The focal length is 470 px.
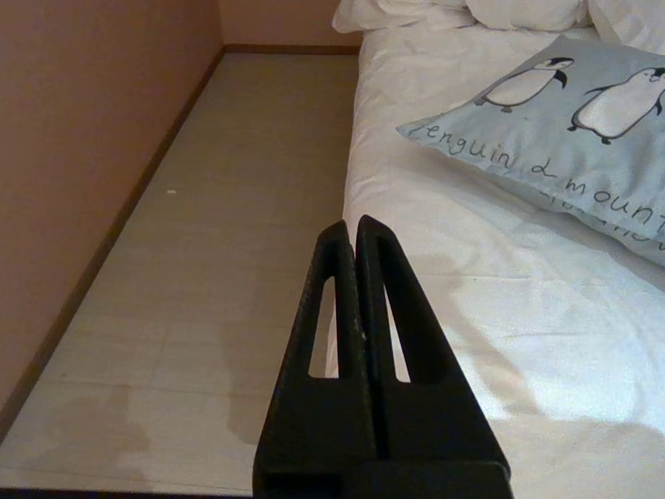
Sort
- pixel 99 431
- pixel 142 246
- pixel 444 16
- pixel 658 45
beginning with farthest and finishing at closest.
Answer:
pixel 142 246 → pixel 444 16 → pixel 99 431 → pixel 658 45

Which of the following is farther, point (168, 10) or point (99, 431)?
point (168, 10)

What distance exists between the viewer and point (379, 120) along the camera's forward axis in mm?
806

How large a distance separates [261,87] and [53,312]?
125.2 centimetres

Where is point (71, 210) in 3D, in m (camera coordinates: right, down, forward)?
(-0.643, -0.097, 1.135)

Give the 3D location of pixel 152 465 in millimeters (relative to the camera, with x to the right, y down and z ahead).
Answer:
(-361, 432, 921)

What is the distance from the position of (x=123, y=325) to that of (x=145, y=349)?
99 mm

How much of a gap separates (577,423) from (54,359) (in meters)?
1.087

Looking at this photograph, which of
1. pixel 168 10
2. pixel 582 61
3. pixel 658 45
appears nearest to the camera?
pixel 582 61

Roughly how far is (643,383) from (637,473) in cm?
8.1

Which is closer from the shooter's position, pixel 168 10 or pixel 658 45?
pixel 658 45

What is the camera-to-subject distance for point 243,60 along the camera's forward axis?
2.125 m

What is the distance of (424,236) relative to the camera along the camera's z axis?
57.8cm

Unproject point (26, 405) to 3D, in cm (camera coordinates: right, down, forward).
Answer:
(-67.2, 34.2, 99.8)

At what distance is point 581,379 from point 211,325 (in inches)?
34.67

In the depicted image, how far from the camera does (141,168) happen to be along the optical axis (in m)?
1.483

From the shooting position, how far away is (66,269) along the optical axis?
3.700 feet

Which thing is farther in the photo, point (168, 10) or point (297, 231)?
point (168, 10)

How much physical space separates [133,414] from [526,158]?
0.910 m

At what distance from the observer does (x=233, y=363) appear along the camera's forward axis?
1.080 meters

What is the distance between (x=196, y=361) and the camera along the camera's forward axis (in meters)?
1.081

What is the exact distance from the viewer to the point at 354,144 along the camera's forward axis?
80.3 cm

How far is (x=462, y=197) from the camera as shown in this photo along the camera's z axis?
62.3 cm
